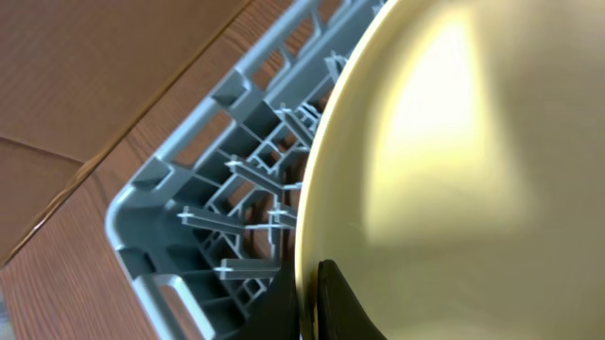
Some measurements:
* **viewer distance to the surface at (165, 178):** 0.26 m.
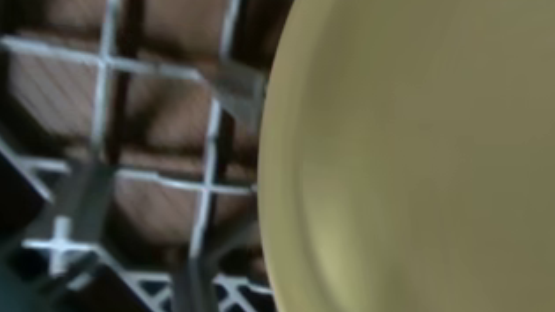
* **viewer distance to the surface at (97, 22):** 0.21 m.
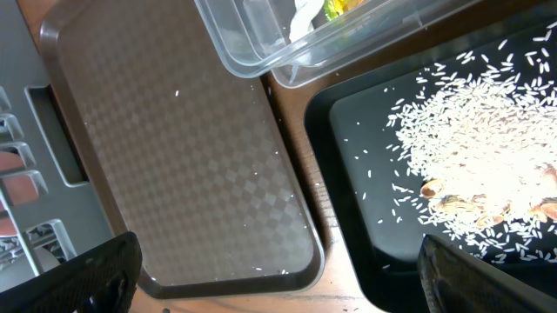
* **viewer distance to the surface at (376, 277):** 0.25 m.
